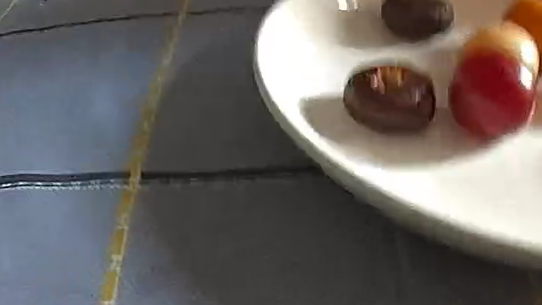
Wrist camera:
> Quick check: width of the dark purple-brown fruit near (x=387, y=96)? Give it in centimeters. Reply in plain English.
Width-wise, the dark purple-brown fruit near (x=387, y=96) comes in at 4.0 cm.
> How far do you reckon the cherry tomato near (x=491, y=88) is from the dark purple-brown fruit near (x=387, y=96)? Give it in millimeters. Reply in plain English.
The direct distance between the cherry tomato near (x=491, y=88) and the dark purple-brown fruit near (x=387, y=96) works out to 45 mm.
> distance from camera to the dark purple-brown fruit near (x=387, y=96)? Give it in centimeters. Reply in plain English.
The distance from the camera to the dark purple-brown fruit near (x=387, y=96) is 22.1 cm.
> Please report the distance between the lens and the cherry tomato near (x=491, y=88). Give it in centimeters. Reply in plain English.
The distance between the lens and the cherry tomato near (x=491, y=88) is 21.0 cm.
